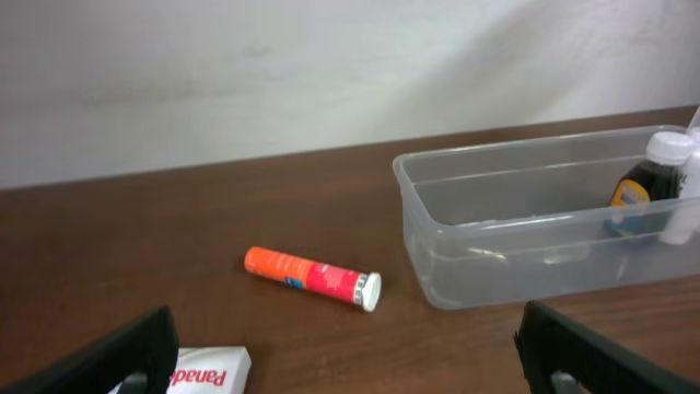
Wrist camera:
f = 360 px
from the fingertips, is the white bottle under 0.7m away
=> yes
If the end effector travels 0.08m straight along where it's pointed, does it stop short of the container at x=509, y=241?
=> yes
What left-right shift would put the TCP in line with the container at x=509, y=241? (Unit: metres)
=> right by 0.120m
